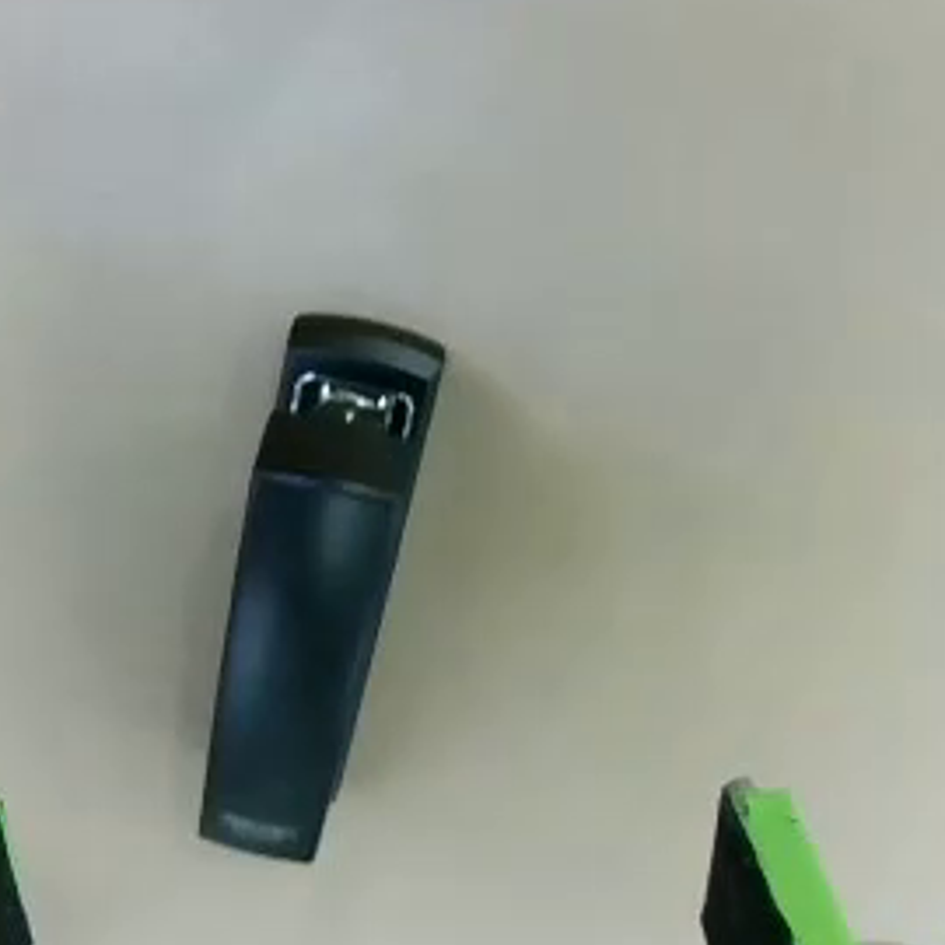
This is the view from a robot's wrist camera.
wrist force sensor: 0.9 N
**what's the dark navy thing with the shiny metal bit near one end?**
a stapler

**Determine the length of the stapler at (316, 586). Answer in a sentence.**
I'd say 4.7 in.

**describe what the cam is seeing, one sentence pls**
A dark stapler lies on a plain, pale surface, with the black and green tips of the gripper showing at the bottom edges.

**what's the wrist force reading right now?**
The wrist force sensor reads 0.9 N.

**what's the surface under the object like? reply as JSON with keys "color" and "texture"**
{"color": "light grey-beige", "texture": "smooth and plain"}

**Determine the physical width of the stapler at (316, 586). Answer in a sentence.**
I'd say 1.1 in.

